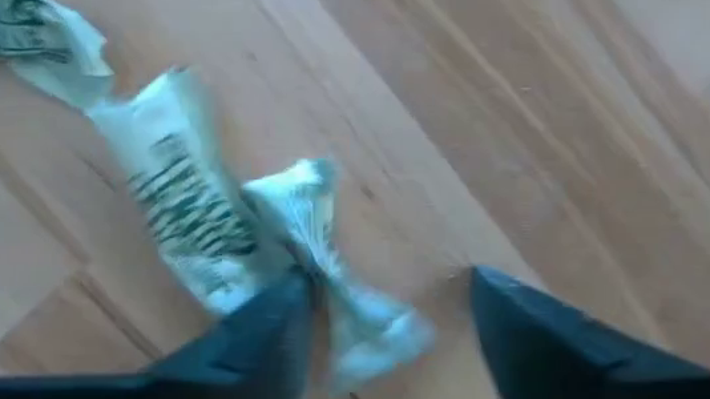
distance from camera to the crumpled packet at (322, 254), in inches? 4.0 inches
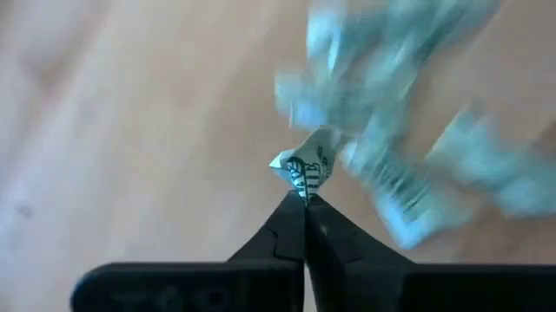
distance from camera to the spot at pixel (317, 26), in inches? 5.5 inches
